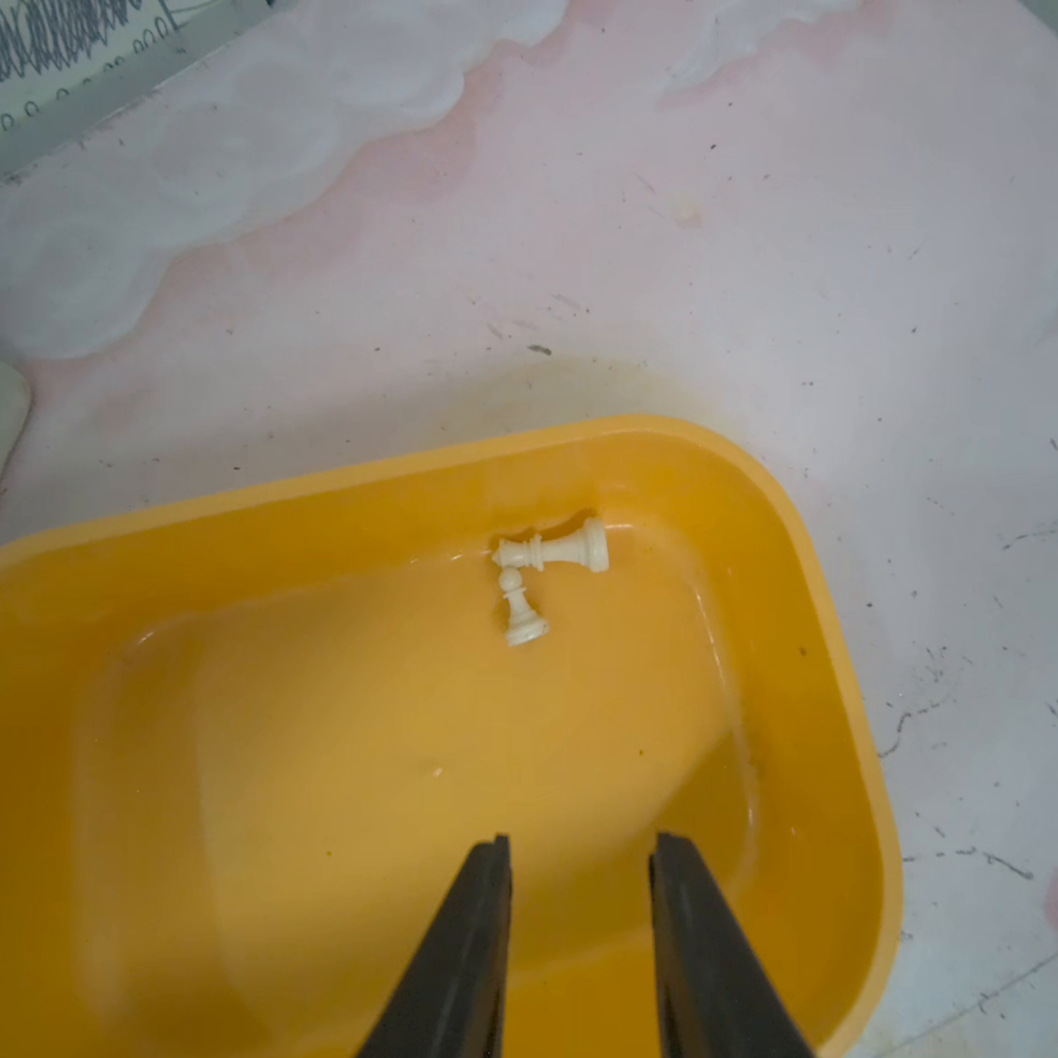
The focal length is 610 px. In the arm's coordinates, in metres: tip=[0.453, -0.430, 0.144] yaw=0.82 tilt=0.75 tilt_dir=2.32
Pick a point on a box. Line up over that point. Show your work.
Box: pixel (5, 567)
Going straight down, the gripper lands at: (559, 791)
Error right in the image ≈ -0.141 m
Error up in the image ≈ 0.056 m
Image right, in the arm's axes = (cos(yaw), sin(yaw)) = (cos(0.82), sin(0.82)) = (0.682, 0.731)
Image up, in the arm's axes = (-sin(yaw), cos(yaw)) = (-0.731, 0.682)
Move = error right × image right + error up × image up = -0.141 × (0.682, 0.731) + 0.056 × (-0.731, 0.682) = (-0.137, -0.065) m
Goal = tip + move = (0.453, -0.430) + (-0.137, -0.065) = (0.316, -0.495) m
Length of the move = √((-0.137)² + (-0.065)²) = 0.152 m
Already lined up (within 0.02 m)? 0.152 ≥ 0.02, so no
